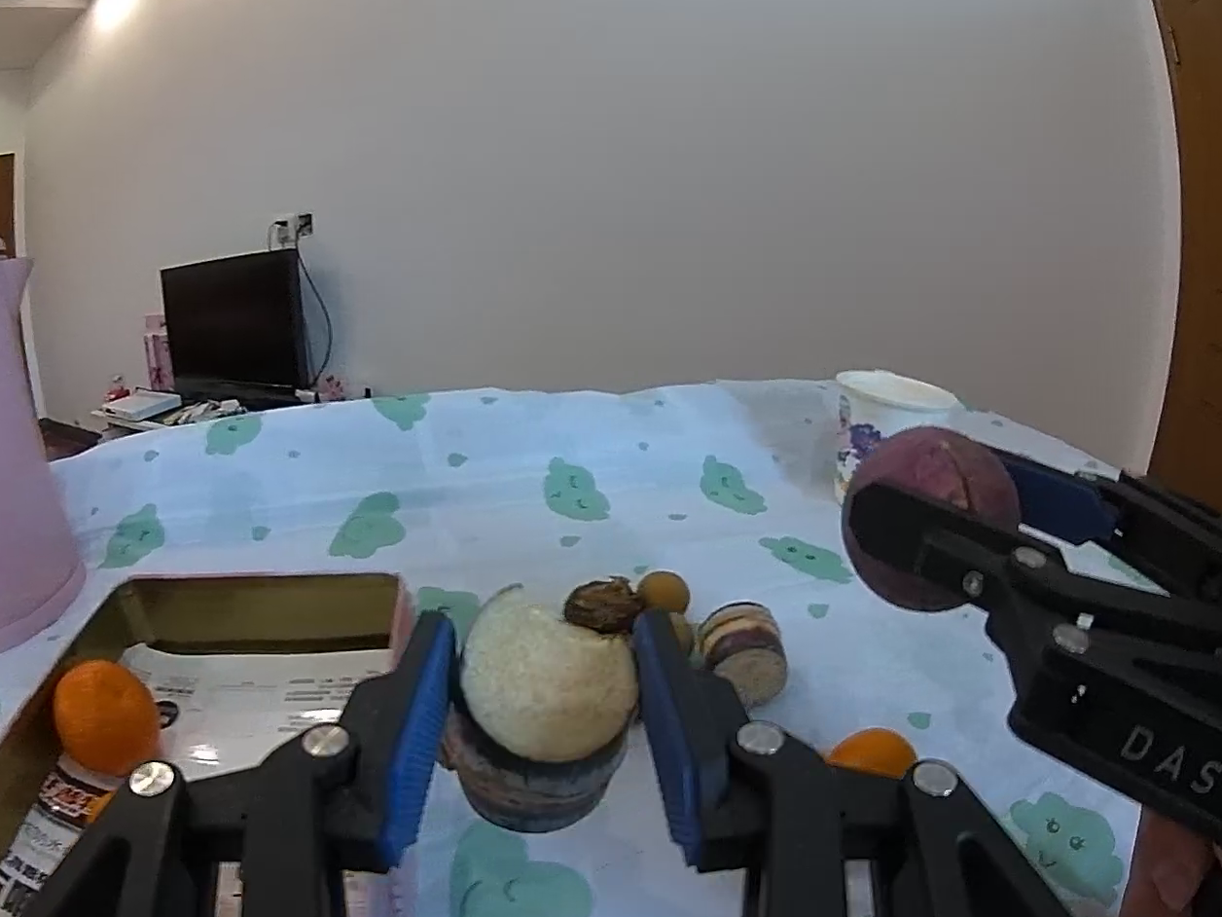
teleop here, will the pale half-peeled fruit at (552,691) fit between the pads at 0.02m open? no
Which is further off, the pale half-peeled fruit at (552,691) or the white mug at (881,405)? the white mug
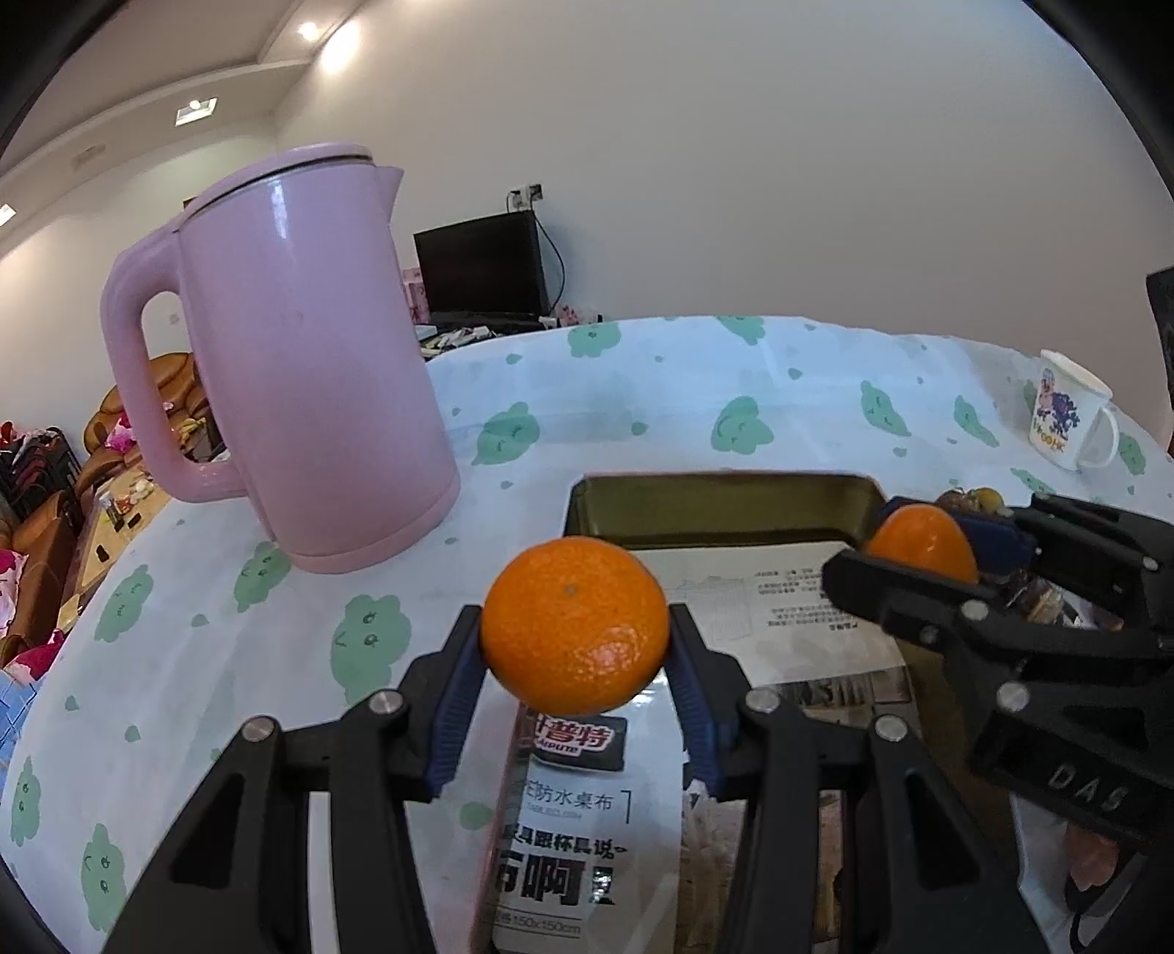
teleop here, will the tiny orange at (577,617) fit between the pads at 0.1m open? yes
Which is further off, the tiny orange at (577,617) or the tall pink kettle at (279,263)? the tall pink kettle
